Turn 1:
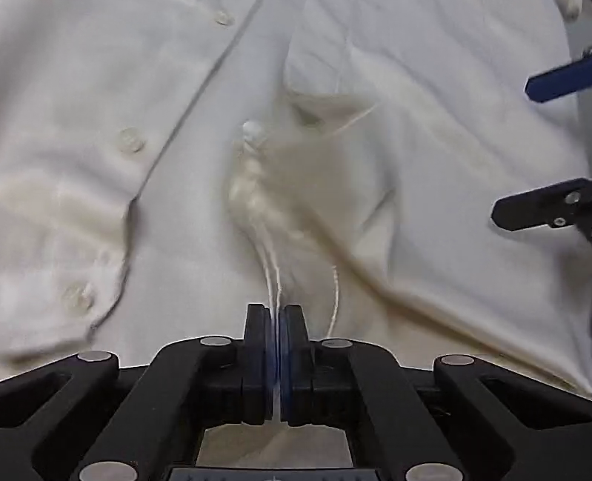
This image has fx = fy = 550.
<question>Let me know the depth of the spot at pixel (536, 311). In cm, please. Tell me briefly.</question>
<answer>About 25.3cm from the camera.</answer>
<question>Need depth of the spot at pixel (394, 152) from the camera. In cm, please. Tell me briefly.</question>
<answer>That's 27.1cm.</answer>
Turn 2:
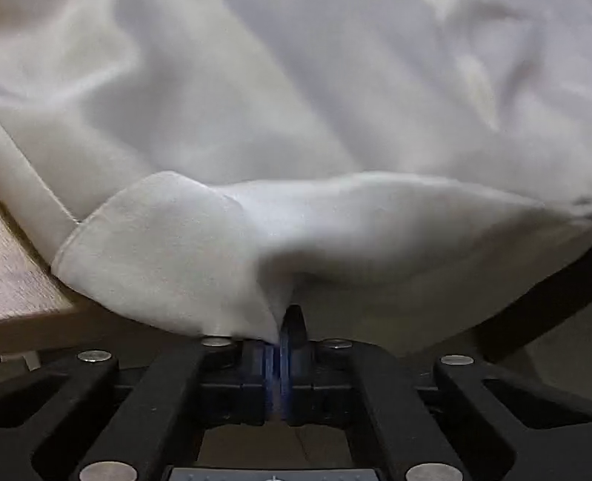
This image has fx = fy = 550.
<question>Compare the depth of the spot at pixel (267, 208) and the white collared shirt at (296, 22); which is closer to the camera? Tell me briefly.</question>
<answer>Should be the spot at pixel (267, 208).</answer>
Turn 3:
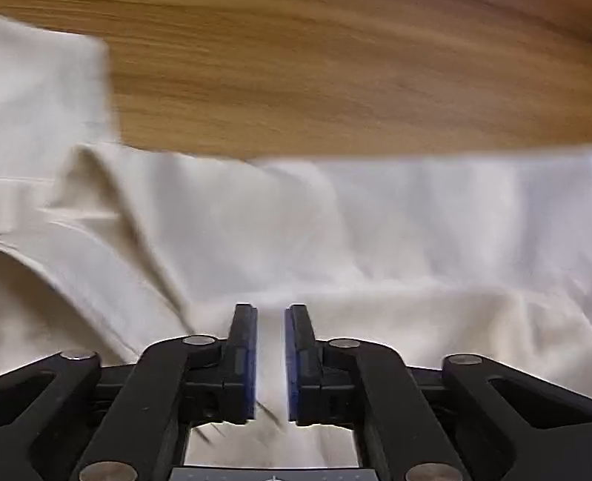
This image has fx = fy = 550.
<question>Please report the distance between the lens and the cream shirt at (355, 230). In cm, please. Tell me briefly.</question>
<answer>Estimated at 28.2cm.</answer>
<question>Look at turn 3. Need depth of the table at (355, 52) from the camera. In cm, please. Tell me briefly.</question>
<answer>Roughly 38.0cm.</answer>
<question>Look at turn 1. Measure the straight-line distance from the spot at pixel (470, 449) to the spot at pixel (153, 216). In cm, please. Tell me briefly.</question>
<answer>Just about 16.0cm.</answer>
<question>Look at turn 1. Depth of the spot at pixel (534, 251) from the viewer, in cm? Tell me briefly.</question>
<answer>27.2cm from the camera.</answer>
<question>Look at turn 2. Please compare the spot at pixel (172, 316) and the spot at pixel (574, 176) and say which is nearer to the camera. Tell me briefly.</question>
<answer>That's the spot at pixel (172, 316).</answer>
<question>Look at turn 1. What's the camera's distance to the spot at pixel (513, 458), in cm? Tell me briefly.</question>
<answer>Its depth is about 6.6cm.</answer>
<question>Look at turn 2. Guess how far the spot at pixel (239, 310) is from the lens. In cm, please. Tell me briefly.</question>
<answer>I'd say 11.8cm.</answer>
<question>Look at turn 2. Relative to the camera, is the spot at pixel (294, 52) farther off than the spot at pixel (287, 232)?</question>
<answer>Yes.</answer>
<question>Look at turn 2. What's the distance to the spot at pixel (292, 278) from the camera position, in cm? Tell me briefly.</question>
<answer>The spot at pixel (292, 278) sits about 12.8cm away.</answer>
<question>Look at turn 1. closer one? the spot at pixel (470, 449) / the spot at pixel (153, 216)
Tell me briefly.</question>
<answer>The spot at pixel (470, 449) sits closer.</answer>
